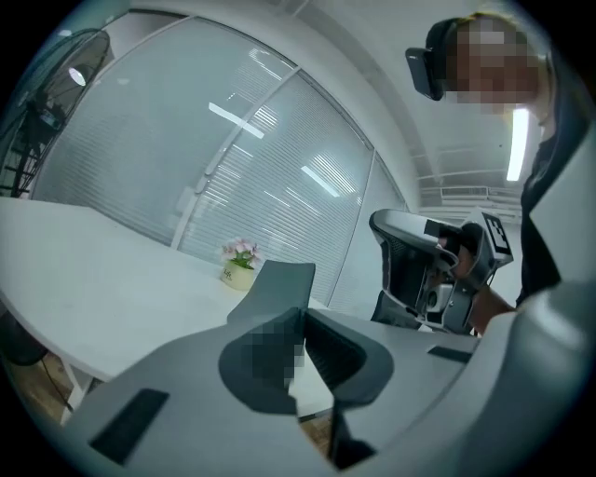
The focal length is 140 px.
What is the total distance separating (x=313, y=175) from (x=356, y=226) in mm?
583

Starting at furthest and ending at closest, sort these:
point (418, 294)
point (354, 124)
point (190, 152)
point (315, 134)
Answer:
point (354, 124), point (315, 134), point (190, 152), point (418, 294)

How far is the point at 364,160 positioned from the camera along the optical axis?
47.33 inches

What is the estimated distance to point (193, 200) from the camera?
0.536 metres

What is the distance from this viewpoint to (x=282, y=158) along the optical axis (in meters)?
0.768

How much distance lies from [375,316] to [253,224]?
1.359m

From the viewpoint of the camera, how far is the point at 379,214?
0.156 m

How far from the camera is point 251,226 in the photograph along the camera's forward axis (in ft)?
2.360

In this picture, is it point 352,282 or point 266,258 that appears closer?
point 266,258

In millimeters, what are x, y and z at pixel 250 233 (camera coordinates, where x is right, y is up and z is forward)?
(-257, 34, 716)

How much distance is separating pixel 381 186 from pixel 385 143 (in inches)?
26.48

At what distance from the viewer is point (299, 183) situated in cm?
84.7

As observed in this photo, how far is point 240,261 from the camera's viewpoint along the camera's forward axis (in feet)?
1.488

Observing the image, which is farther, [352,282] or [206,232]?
[352,282]

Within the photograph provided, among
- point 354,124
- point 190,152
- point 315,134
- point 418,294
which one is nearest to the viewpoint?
point 418,294

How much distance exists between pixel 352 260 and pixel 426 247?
1.125 metres

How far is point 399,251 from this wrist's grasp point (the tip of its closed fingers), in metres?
0.139

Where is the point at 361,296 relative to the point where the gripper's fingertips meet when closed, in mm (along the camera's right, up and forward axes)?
(654, -546, 1233)

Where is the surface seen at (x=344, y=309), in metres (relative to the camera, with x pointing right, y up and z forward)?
(0.425, -0.657, 1.202)

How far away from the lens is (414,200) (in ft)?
7.091

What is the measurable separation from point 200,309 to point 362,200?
1334 mm

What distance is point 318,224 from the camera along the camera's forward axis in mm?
956

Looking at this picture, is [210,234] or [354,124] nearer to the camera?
[210,234]

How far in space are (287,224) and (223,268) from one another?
0.460 metres

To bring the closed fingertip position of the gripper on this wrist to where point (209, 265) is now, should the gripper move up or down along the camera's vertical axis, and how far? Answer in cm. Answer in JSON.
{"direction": "down", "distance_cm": 5.7}

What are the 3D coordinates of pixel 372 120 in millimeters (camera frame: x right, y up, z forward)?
(888, 1429, 1259)

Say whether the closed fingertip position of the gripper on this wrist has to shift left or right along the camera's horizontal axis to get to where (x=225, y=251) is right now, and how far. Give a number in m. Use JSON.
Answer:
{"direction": "left", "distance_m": 0.244}
